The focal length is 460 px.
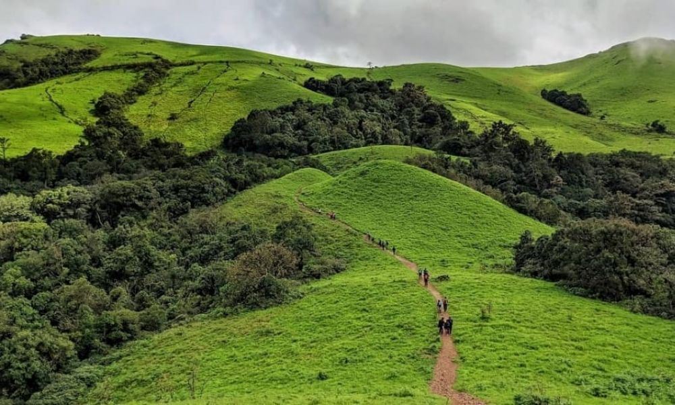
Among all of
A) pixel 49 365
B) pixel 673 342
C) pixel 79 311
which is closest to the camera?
pixel 673 342

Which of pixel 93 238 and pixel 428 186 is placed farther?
pixel 428 186

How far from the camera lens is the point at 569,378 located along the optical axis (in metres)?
24.8

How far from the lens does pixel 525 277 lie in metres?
45.5

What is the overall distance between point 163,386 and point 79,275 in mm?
30102

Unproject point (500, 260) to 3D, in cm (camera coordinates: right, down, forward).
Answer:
(1848, 654, 5244)

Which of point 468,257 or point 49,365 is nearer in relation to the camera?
point 49,365

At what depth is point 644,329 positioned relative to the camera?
30.7m

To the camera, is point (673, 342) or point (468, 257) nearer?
point (673, 342)

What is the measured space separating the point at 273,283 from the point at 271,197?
3418cm

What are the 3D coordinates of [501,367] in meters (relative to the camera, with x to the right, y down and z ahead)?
(9.37, 9.45, 26.48)

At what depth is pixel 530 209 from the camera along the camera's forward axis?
7206 centimetres

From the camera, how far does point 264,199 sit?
78.1 m

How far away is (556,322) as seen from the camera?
3259 cm

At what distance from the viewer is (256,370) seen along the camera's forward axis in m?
31.5

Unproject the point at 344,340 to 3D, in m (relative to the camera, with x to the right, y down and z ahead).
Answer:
(0.52, 10.05, 33.66)

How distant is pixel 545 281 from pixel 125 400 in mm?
36706

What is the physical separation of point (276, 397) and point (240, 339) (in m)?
13.2

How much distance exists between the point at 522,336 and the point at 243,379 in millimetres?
18619

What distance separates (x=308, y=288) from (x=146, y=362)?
1652 centimetres

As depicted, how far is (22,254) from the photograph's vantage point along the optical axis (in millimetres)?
57562

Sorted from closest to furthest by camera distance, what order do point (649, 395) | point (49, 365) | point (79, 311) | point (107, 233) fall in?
point (649, 395), point (49, 365), point (79, 311), point (107, 233)

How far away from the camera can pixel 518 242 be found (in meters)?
57.5
